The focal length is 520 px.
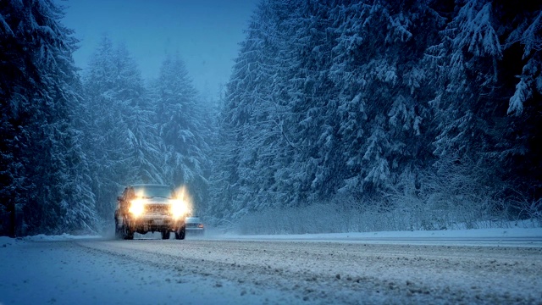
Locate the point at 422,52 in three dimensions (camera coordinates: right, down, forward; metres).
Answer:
(7.94, -5.27, 27.53)

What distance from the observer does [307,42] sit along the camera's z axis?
1281 inches

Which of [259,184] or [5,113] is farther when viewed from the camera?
[259,184]

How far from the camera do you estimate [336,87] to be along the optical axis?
30203 mm

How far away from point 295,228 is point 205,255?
1637 centimetres

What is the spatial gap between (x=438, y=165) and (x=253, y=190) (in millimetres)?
19945

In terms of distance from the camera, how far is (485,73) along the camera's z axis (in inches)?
763

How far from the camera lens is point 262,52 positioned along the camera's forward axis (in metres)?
43.6

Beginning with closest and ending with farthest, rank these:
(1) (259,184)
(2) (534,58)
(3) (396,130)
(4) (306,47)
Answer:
(2) (534,58) → (3) (396,130) → (4) (306,47) → (1) (259,184)

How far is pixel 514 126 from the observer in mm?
17984

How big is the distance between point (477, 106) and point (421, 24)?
8493 mm

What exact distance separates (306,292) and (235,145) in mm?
40676

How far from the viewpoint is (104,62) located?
57156 mm

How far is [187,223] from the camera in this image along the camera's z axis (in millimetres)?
31703

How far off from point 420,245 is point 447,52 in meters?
13.9

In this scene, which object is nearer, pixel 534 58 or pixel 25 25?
pixel 534 58

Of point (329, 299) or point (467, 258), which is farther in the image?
point (467, 258)

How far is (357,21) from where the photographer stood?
2717 centimetres

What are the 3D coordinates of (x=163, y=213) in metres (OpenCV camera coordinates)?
(-4.09, 2.35, 20.02)

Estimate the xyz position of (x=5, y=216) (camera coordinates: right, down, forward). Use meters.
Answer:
(-18.74, 4.51, 36.97)

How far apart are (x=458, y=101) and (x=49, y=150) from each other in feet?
90.4

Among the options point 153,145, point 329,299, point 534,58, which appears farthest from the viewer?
point 153,145

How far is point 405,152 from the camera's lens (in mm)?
26328
